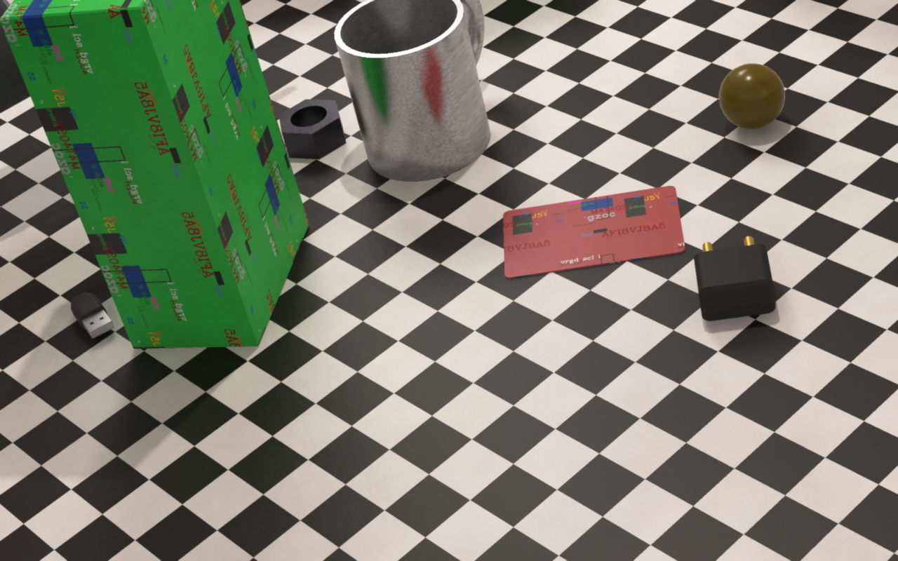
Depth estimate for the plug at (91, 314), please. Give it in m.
0.859 m

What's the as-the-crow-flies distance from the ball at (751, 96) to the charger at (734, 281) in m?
0.137 m

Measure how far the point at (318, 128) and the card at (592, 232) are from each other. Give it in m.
0.177 m

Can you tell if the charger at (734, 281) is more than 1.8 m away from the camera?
no

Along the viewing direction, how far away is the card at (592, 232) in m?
0.842 m

